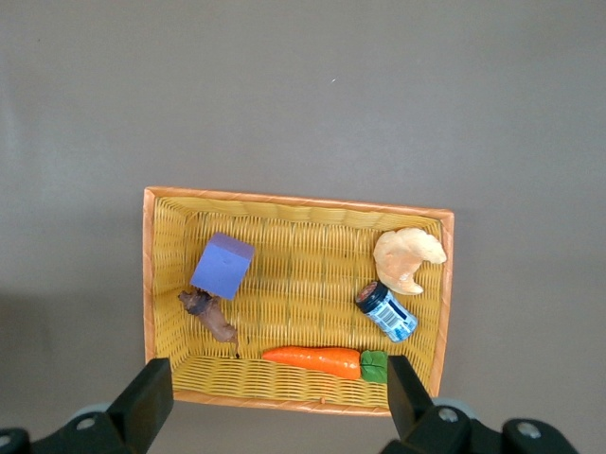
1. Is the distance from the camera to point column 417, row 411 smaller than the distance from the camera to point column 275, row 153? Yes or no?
Yes.
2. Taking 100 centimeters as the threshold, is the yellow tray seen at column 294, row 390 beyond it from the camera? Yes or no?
No.
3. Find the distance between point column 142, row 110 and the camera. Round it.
About 51 centimeters.
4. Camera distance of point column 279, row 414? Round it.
56 centimeters or so.
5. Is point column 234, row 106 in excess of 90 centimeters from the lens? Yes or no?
No.
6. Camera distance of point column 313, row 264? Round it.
Approximately 53 centimeters.
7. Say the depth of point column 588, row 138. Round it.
51 centimeters, roughly.
